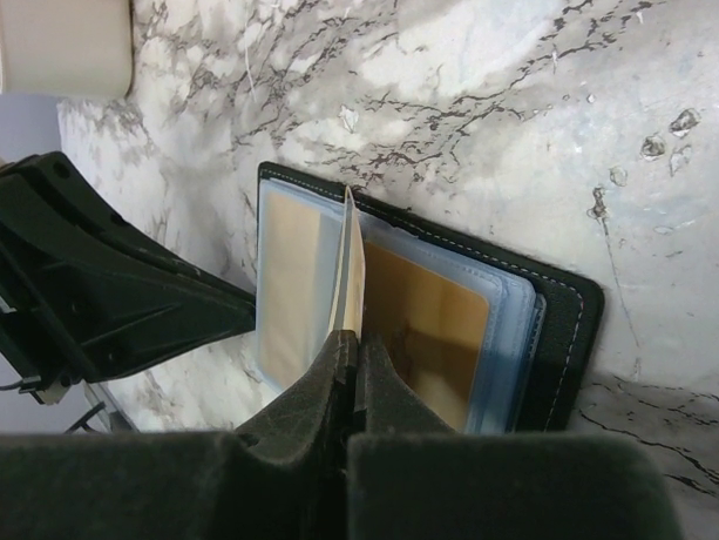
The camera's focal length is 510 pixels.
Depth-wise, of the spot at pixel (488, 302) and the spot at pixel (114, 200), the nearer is the spot at pixel (488, 302).
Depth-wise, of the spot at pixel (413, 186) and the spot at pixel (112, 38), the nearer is the spot at pixel (413, 186).
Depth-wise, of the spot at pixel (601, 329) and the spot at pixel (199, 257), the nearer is the spot at pixel (601, 329).
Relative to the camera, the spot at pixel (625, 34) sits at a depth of 4 inches.
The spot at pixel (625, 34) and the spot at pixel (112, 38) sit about 14 inches from each other.
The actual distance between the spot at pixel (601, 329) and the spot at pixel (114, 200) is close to 18 inches.
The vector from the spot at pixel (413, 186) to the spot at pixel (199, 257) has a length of 8 inches.
